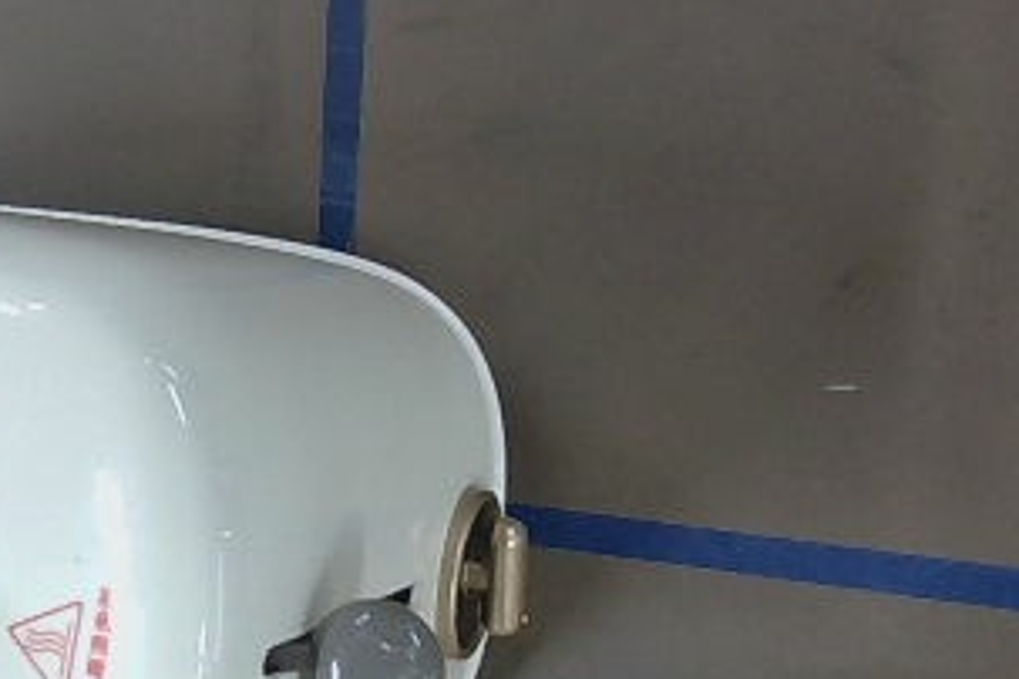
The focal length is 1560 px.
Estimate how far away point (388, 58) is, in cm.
38.5
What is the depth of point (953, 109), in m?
0.344
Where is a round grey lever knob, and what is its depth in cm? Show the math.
Position in the image: (374, 653)
Opposite edges: (311, 670), (445, 670)
Size in pixels = 445 - 311 = 134 px
Actual size ≈ 2.3 cm
Distance from the camera = focal length × actual size / size in pixels = 1560 × 2.3 / 134 = 26.8 cm
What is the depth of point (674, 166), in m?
0.367
